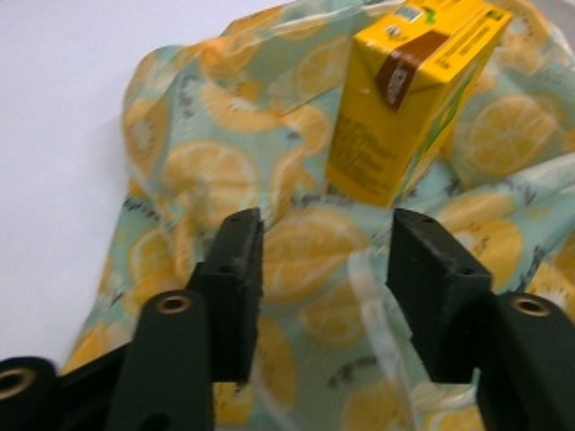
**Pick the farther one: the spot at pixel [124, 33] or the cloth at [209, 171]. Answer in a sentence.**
The spot at pixel [124, 33] is deeper.

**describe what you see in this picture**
A black two-finger gripper is over a pale green cloth printed with orange slices, with a small yellow drink carton on it and a plain white surface to the left.

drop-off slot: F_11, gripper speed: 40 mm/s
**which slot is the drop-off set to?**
F_11

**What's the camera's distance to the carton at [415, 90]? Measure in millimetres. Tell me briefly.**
Maybe 146 mm.

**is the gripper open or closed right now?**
The gripper is open.

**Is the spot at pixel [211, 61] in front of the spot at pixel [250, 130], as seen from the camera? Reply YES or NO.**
NO.

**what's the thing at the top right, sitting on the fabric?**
a yellow drink carton

